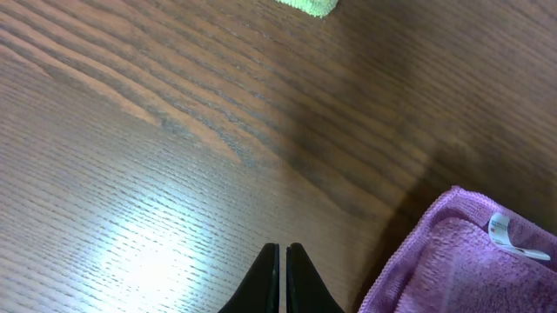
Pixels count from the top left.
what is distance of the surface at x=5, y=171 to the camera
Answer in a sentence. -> The depth is 17.8 cm.
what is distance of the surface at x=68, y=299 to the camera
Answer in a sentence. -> The depth is 18.6 cm.
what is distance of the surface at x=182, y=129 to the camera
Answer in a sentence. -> The depth is 18.8 cm.
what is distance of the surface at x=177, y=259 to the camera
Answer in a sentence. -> The depth is 19.1 cm.
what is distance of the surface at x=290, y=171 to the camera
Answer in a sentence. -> The depth is 19.7 cm.
